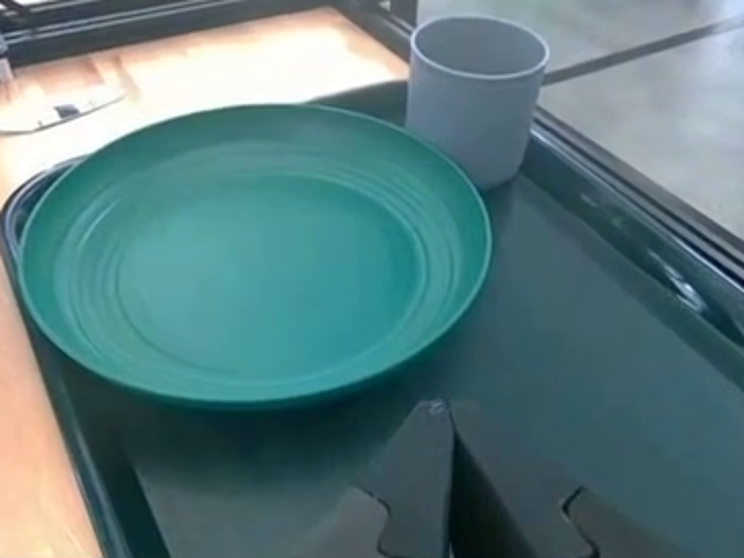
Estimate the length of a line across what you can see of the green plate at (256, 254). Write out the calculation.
Real size ~ 24.6 cm
Edge pixels: (23, 284), (490, 226)
Apparent size = sqrt((490 - 23)**2 + (284 - 226)**2) = 471 px
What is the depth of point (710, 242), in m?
0.398
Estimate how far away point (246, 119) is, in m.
0.432
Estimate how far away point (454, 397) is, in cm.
33.1
